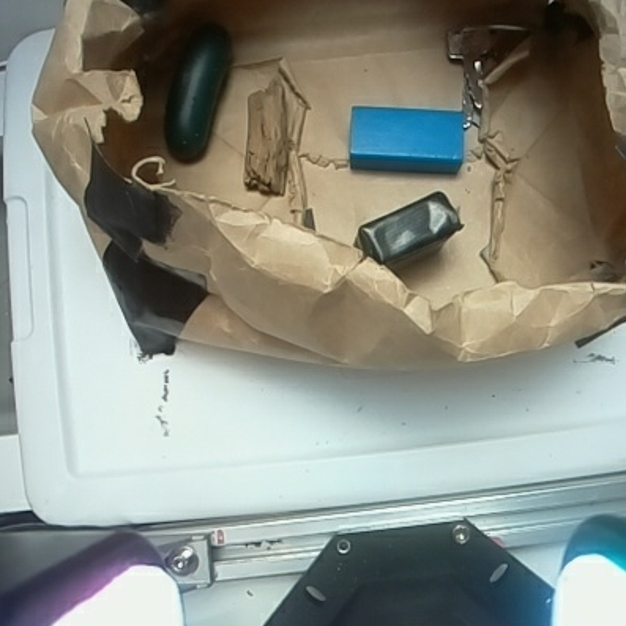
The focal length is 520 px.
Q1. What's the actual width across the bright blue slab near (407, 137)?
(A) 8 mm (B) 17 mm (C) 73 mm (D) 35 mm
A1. (D) 35 mm

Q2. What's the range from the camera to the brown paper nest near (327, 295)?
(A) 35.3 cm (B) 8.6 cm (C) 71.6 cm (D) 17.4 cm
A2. (D) 17.4 cm

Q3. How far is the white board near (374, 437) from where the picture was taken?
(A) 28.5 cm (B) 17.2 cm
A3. (A) 28.5 cm

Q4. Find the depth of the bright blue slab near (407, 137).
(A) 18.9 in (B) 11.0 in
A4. (B) 11.0 in

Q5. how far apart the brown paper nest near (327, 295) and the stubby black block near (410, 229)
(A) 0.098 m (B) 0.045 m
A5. (A) 0.098 m

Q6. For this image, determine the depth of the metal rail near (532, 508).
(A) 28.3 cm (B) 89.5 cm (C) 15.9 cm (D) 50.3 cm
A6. (A) 28.3 cm

